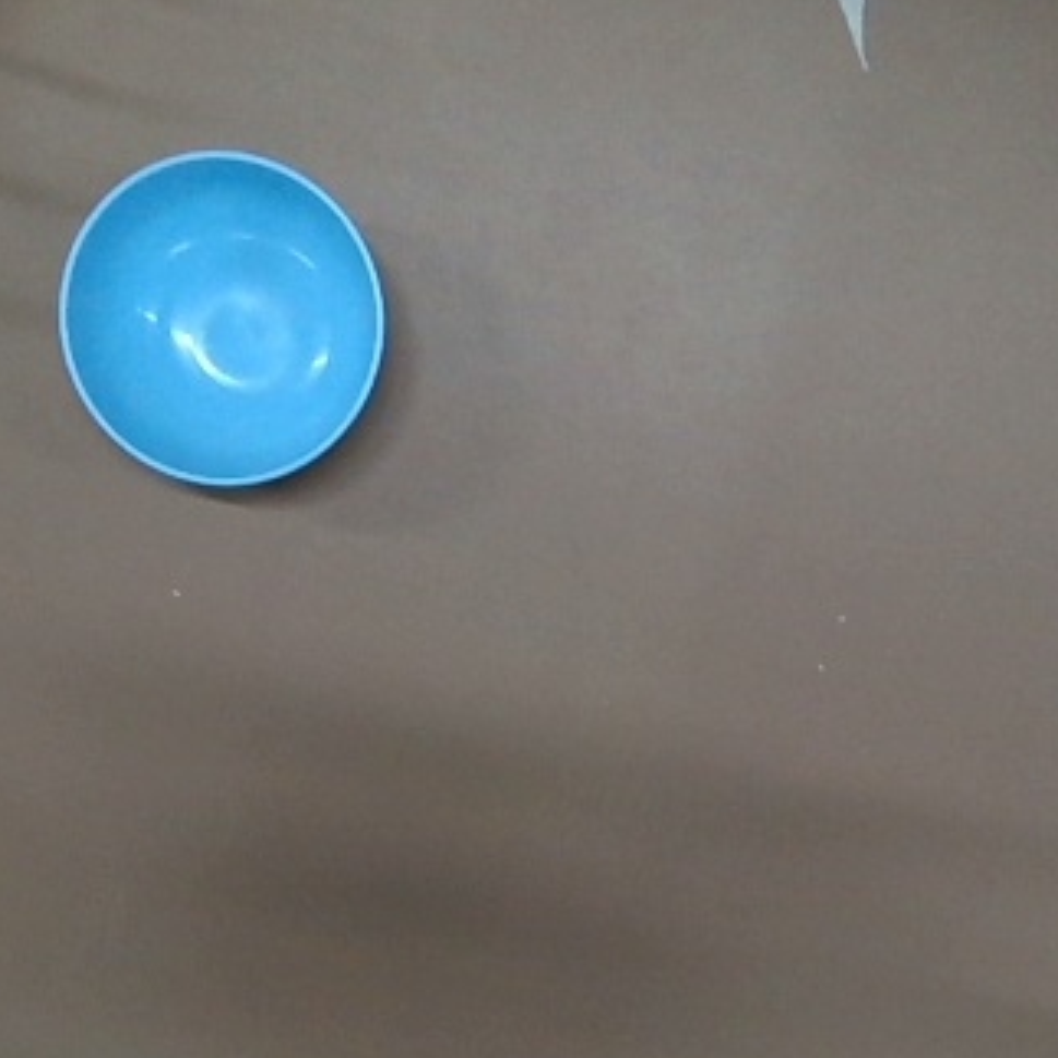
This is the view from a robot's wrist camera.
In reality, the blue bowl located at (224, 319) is 133 mm wide.
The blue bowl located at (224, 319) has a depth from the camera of 554 mm.
